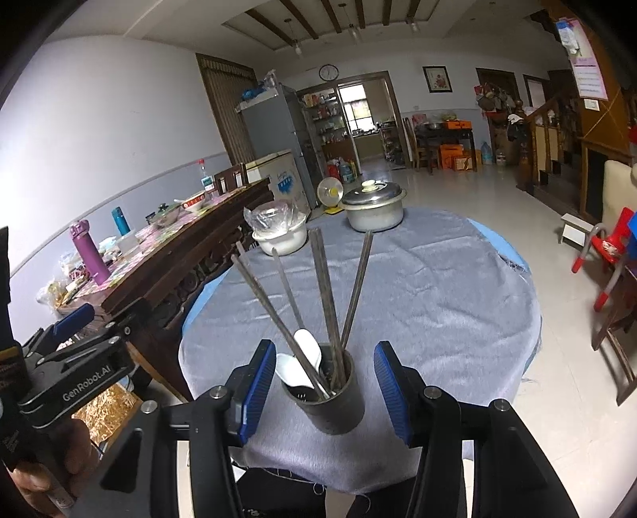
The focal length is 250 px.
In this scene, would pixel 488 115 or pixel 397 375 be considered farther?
pixel 488 115

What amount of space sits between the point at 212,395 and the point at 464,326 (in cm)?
39.0

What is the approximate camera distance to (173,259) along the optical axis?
0.597 metres

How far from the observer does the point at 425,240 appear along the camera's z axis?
1.991 feet

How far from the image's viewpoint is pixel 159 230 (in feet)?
2.998

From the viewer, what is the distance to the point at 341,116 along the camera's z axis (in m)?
3.988

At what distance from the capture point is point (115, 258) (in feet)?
2.450

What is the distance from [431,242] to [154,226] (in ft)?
3.725

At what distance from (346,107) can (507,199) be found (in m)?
3.571

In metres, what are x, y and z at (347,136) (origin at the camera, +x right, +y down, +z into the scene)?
(0.480, -2.854, 4.201)

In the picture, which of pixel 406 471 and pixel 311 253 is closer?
pixel 406 471

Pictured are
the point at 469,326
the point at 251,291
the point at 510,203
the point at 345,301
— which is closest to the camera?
the point at 469,326

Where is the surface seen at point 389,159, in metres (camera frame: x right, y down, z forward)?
(1.389, -2.528, 4.535)

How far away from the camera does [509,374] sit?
0.252 metres

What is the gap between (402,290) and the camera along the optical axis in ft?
1.553

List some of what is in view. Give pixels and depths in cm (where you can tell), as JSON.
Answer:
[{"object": "red chair", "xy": [609, 250]}, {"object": "dark metal utensil cup", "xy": [332, 403], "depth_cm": 22.4}]

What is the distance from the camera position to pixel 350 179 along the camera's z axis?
164.62 inches

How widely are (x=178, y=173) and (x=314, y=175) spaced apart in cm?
198.2
